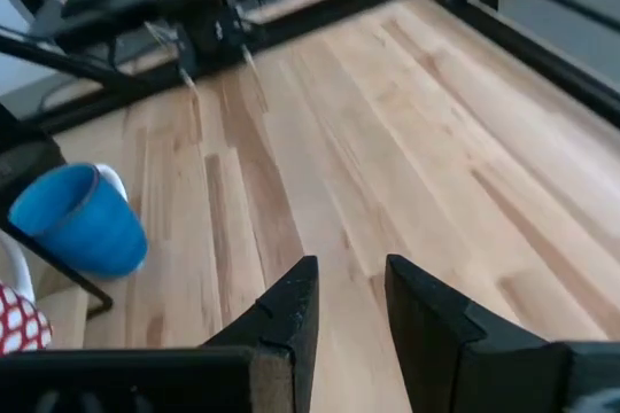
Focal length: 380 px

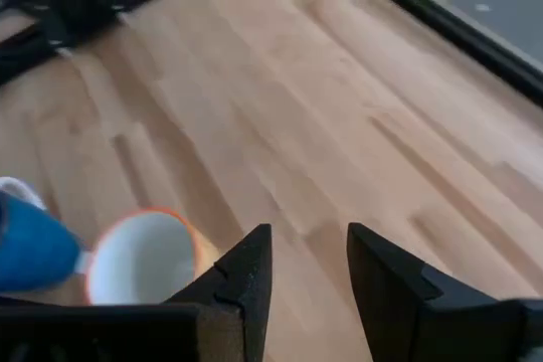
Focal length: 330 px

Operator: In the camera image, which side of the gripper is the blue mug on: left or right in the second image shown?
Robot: Left
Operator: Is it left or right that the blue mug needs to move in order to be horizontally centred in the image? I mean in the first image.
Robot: Right
